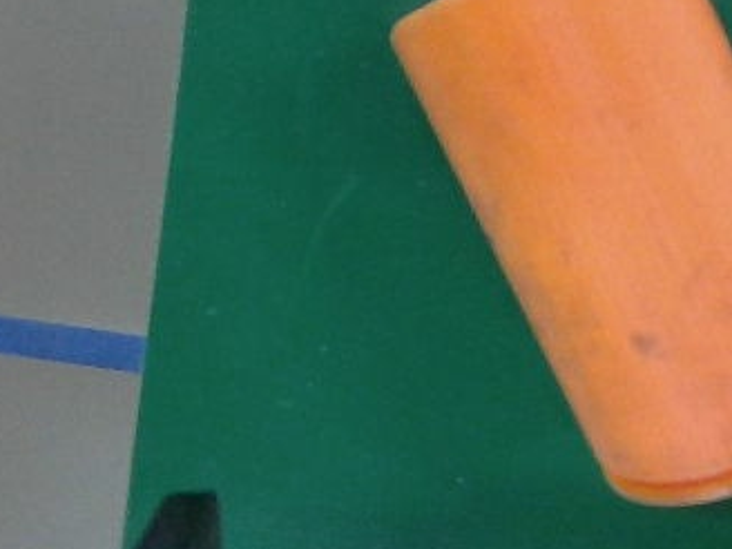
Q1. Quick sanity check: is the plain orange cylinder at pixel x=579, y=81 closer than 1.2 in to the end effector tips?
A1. No

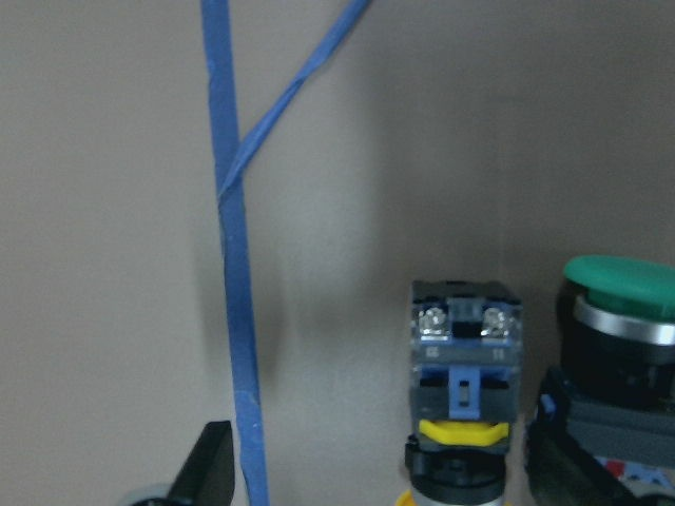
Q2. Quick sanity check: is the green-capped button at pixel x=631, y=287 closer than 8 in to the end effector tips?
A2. Yes

